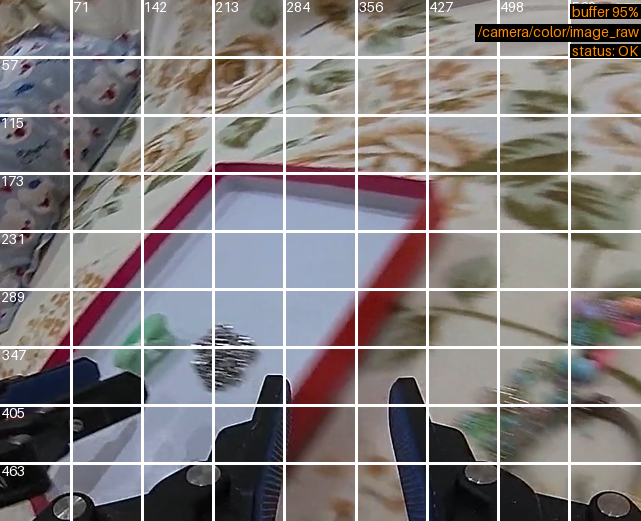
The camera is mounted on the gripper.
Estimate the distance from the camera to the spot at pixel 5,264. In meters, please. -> 0.528 m
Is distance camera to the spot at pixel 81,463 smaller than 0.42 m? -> yes
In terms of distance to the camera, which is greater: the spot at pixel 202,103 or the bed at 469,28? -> the spot at pixel 202,103
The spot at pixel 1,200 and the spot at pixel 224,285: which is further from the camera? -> the spot at pixel 1,200
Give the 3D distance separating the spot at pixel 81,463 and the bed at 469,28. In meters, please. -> 0.510 m
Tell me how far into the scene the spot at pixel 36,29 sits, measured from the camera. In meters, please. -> 0.664 m
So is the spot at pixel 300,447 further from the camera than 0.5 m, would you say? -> no
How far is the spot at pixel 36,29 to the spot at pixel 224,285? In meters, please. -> 0.770 m
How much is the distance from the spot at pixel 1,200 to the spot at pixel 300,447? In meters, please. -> 0.584 m
